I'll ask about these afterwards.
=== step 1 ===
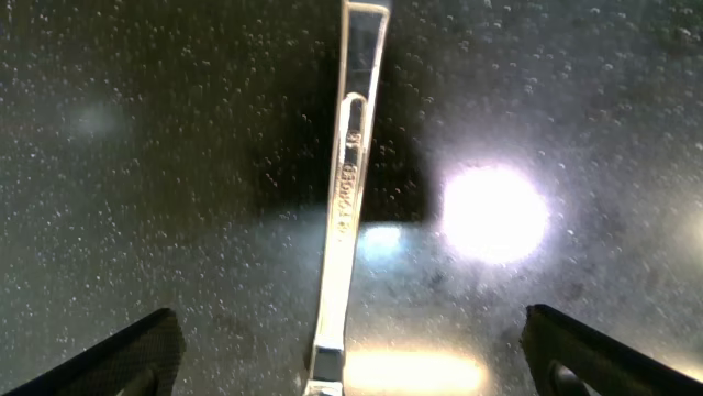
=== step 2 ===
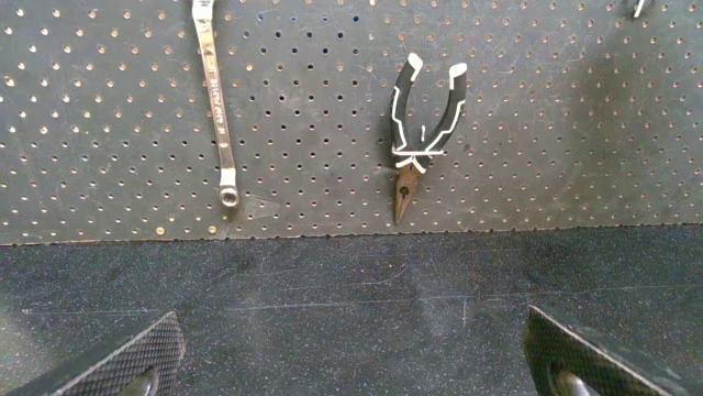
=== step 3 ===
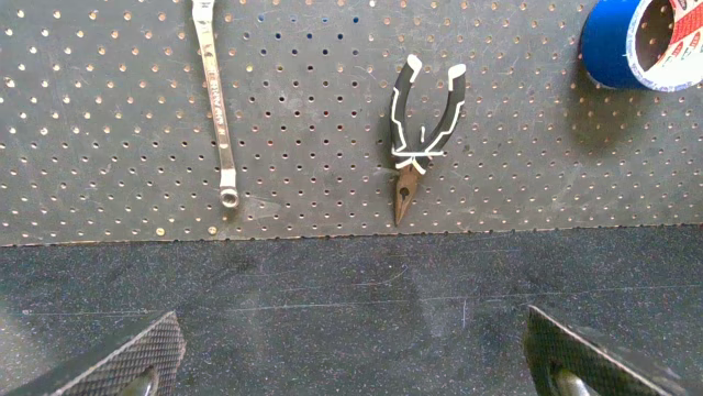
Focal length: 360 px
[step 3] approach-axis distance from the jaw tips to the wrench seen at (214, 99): 230 mm.
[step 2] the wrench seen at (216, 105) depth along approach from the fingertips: 230 mm.
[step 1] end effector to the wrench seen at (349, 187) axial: 47 mm.
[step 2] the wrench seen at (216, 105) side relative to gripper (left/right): Left.
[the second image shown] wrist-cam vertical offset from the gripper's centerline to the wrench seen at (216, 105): Up by 10 mm.
